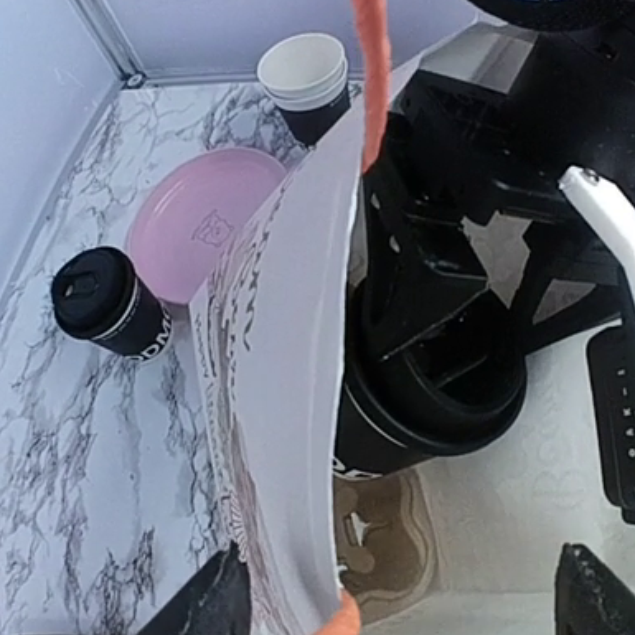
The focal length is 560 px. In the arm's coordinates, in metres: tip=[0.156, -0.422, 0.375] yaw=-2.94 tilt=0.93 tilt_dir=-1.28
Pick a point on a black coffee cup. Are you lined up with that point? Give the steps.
Black coffee cup: pixel (106, 307)
Going straight down, the gripper lands at: (456, 570)
Offset right in the image ≈ -0.280 m
Offset up in the image ≈ 0.197 m
Image right, in the arm's axes = (cos(yaw), sin(yaw)) = (cos(-2.94), sin(-2.94)) = (-0.980, -0.200)
Image up, in the arm's axes = (-sin(yaw), cos(yaw)) = (0.200, -0.980)
Move = offset right × image right + offset up × image up = -0.280 × (-0.980, -0.200) + 0.197 × (0.200, -0.980) = (0.314, -0.137) m
Target = tip + move = (0.156, -0.422) + (0.314, -0.137) = (0.470, -0.559) m
Distance to move = √(0.314² + (-0.137)²) = 0.343 m
Lined up (within 0.02 m)? 0.343 ≥ 0.02, so no
